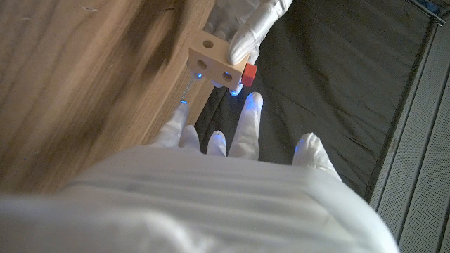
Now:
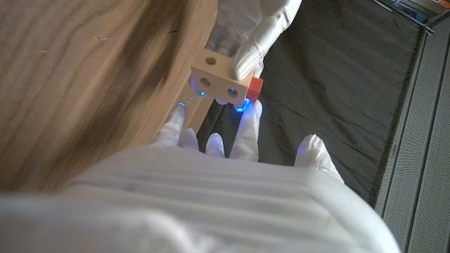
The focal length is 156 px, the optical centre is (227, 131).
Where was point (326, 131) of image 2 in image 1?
[327, 122]
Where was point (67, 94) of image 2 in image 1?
[56, 68]
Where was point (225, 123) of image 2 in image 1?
[225, 112]
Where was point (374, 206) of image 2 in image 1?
[370, 199]
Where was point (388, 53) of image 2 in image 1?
[395, 43]
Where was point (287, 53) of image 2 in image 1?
[290, 40]
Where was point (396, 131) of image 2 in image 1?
[397, 124]
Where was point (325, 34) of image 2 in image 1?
[332, 21]
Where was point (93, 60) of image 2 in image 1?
[82, 33]
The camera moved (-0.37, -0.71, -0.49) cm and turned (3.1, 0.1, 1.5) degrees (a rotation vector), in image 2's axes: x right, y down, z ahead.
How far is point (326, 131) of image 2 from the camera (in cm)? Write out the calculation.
Same point in image 1: (327, 122)
Lens distortion: small
Without the rotation = (327, 122) rotated by (-3.1, -0.1, -1.5) degrees = (326, 128)
Shift in y = 128 − 131 = -3 px, too small to triangulate
Depth ≈ 71.0 cm
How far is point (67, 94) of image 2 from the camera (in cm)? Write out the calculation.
Same point in image 1: (56, 68)
Lens distortion: small, but non-square pixels can throw off triangulation
Depth ≈ 13.8 cm
